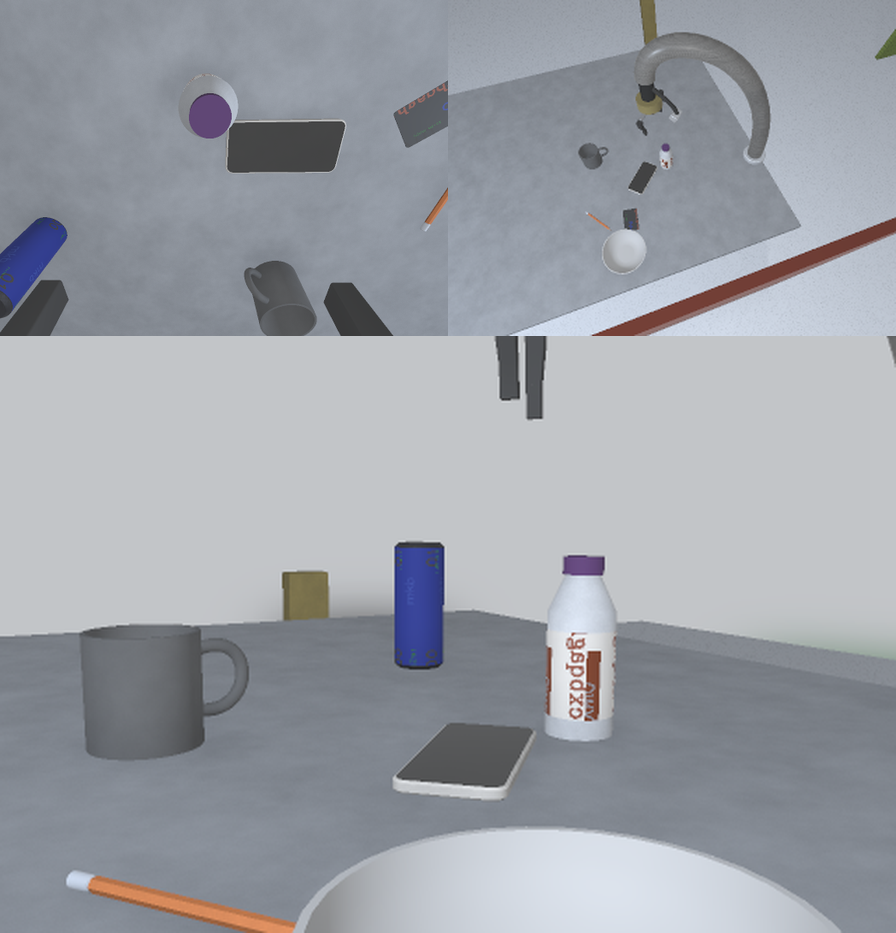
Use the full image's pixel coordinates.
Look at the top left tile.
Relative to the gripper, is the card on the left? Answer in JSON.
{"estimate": false}
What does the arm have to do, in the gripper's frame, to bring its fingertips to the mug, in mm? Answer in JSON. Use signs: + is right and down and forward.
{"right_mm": 116, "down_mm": 212, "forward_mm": 165}
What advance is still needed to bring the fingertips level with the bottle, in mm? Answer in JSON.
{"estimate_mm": 109}
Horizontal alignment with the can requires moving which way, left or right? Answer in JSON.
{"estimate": "left"}
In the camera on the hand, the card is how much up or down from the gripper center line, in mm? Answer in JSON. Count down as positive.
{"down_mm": -22}
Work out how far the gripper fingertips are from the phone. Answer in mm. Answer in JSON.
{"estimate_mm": 255}
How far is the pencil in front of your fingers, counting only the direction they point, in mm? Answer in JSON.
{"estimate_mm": 227}
